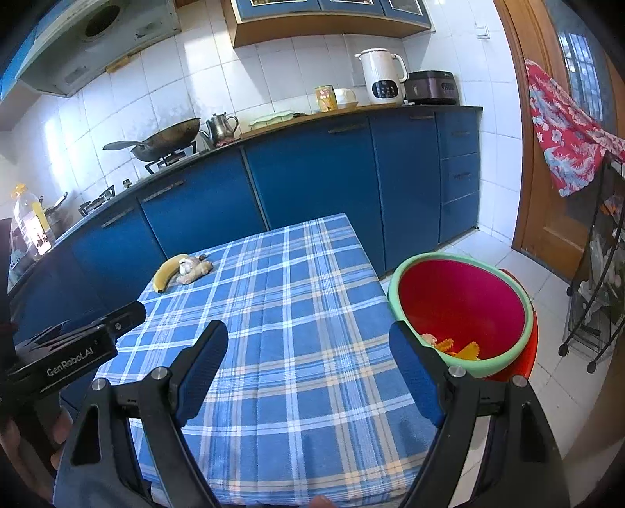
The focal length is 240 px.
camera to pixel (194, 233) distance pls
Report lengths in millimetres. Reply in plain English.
Pixel (194, 233) has a depth from the camera of 741 millimetres.
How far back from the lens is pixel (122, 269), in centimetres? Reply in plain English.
Measured from the camera, pixel (122, 269) is 68.1 centimetres away.
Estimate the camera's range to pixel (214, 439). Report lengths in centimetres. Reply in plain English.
In camera coordinates, pixel (214, 439) has a depth of 19.6 centimetres.
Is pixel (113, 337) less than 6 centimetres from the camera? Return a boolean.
false
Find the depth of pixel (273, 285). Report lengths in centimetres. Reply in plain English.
Pixel (273, 285) appears at a camera distance of 41.7 centimetres.
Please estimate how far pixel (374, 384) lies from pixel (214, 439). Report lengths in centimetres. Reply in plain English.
Between pixel (374, 384) and pixel (214, 439), the distance is 19.0 centimetres.
